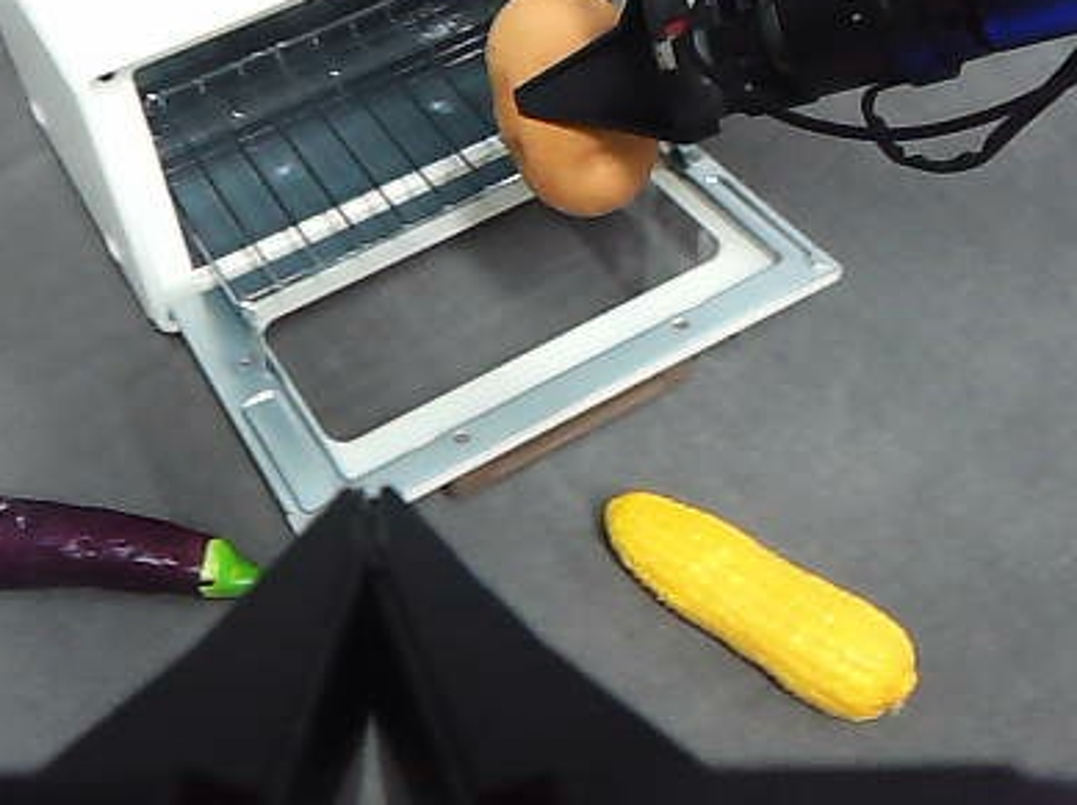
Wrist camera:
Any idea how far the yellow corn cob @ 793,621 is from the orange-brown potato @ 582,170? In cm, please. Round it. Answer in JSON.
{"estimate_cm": 21}
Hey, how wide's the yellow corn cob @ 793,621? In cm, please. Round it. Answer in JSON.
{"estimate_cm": 4}
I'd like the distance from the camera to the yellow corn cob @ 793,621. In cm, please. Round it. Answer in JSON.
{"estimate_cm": 50}
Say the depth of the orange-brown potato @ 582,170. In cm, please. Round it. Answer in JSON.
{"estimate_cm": 57}
